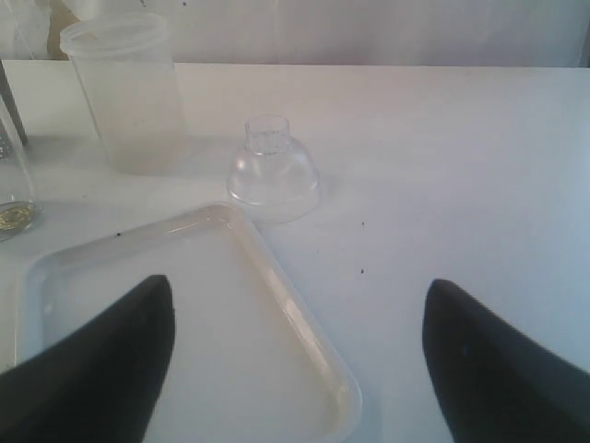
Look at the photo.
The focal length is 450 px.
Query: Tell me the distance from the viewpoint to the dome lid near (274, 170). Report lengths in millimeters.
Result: Close to 391 mm.
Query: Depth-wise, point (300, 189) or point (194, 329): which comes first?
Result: Looks like point (194, 329).
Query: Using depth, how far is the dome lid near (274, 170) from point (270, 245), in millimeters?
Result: They're about 65 mm apart.
